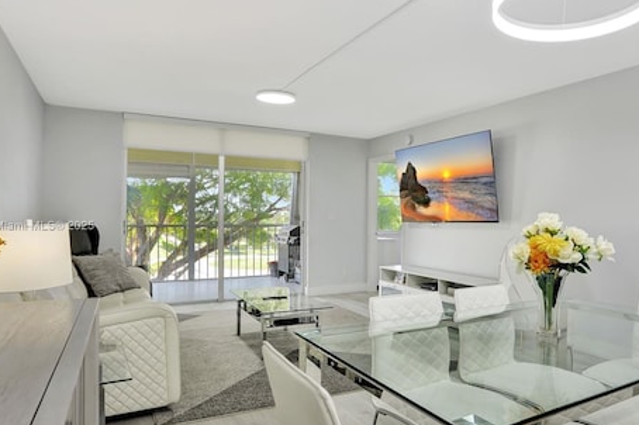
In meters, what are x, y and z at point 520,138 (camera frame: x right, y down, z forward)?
(2.04, -0.75, 4.32)

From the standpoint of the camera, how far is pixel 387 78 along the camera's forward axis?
390 cm

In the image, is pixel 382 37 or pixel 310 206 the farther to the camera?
pixel 310 206

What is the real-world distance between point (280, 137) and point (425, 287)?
9.49ft

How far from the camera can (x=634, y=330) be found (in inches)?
78.3

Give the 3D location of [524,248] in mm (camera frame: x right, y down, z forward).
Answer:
(930, 163, 1913)

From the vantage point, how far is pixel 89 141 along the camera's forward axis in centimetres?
554

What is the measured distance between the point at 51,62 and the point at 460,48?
3271 millimetres

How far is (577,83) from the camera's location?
3.77 meters

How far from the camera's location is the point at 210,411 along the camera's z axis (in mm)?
2723

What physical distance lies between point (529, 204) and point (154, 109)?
14.2 feet

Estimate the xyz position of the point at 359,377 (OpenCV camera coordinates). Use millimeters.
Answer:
(136, 544, 1429)

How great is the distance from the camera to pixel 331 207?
6677 millimetres

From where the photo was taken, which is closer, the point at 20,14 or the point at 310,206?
the point at 20,14

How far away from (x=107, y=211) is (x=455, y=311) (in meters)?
4.66

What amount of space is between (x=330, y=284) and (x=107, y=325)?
14.3ft

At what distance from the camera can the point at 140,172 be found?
5.94m

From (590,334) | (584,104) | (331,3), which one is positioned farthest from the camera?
(584,104)

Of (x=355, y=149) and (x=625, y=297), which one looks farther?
(x=355, y=149)

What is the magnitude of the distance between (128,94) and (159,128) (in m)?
1.05

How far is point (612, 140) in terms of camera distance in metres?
3.49

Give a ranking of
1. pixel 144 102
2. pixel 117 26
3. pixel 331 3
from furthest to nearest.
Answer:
1. pixel 144 102
2. pixel 117 26
3. pixel 331 3

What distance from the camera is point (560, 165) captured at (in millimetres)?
3919
